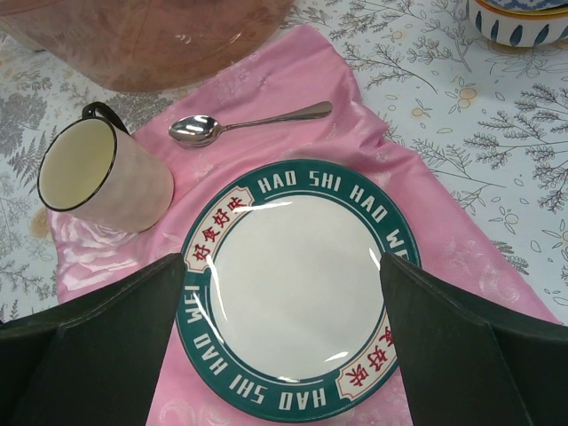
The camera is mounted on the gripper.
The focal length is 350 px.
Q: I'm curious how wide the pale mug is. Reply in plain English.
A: To fit around the pale mug, the fingers should spread 82 millimeters.
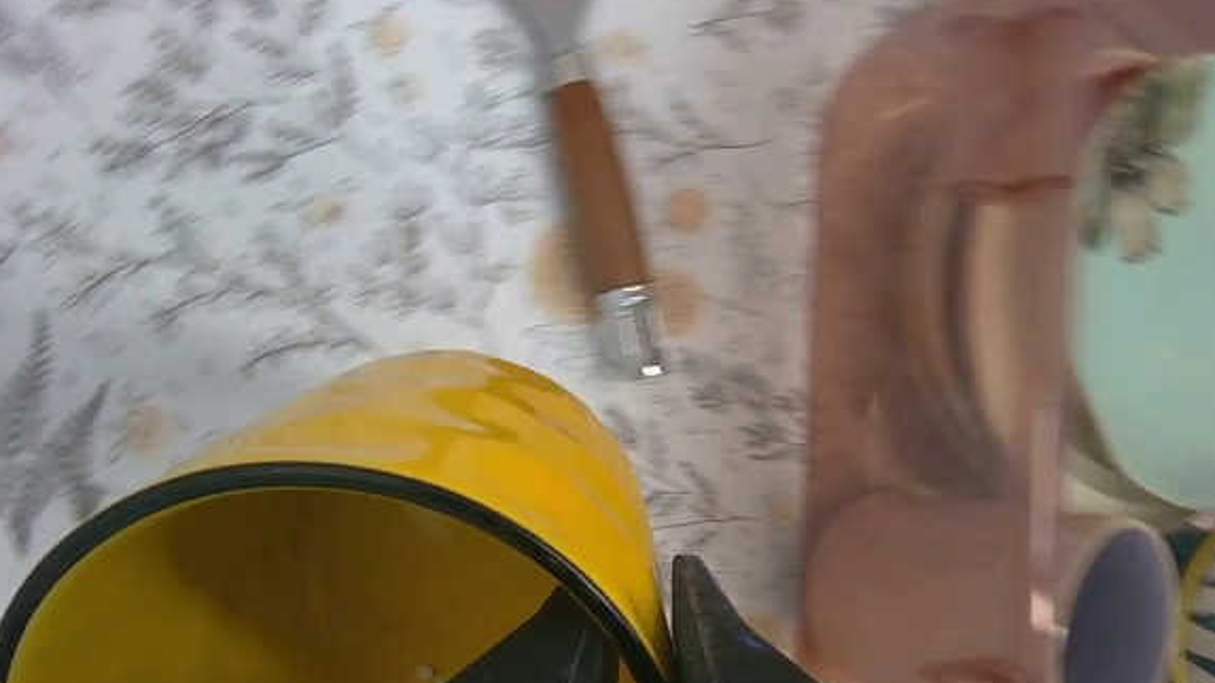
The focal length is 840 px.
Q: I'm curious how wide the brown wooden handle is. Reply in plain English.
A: To fit around the brown wooden handle, the fingers should spread 22 millimeters.
